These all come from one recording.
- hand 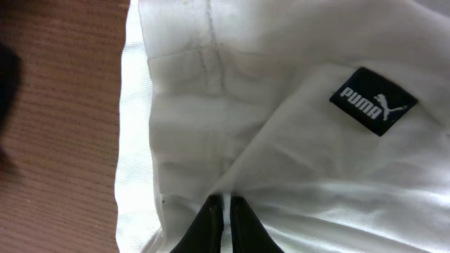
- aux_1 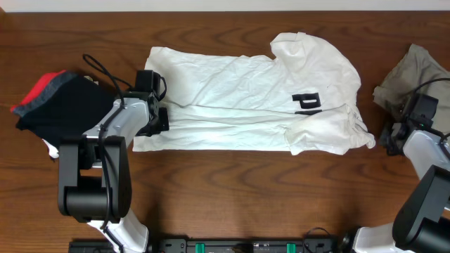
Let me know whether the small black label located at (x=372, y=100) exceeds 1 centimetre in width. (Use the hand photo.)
yes

